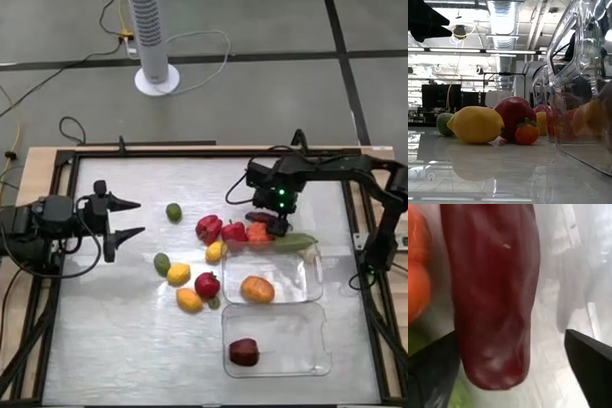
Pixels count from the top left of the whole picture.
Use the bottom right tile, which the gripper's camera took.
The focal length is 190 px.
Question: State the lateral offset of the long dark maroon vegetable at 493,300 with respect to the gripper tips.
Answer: Left: 11 millimeters

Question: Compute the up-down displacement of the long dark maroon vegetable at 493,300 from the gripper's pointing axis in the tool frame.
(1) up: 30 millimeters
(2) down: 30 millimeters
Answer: 1

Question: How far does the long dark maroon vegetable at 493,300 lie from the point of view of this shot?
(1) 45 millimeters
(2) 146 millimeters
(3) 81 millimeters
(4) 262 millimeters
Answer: 3

